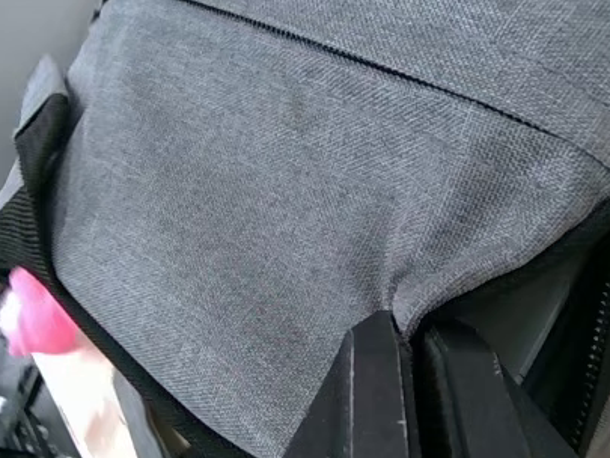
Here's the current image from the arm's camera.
Operator: does point (503,170) sit further than 5 cm away from the lens
Robot: Yes
Operator: distance camera point (79,130)
Robot: Roughly 20.0 cm
Operator: Distance between point (205,228) and point (125,110) please
Robot: Roughly 5.6 cm
Operator: Can you see whether point (427,299) or point (125,110) is farther from the camera?
Robot: Point (125,110)
Operator: Straight-line distance, point (366,58) to point (466,240)?
Robot: Roughly 4.4 cm
Operator: Checking: how far is point (427,299) from point (503,170)?
Robot: Roughly 2.4 cm
Operator: Who is nearer to the camera, point (366,58) or point (466,240)?
Robot: Point (466,240)
Operator: Is point (205,228) out past 8 cm from the camera?
Robot: Yes
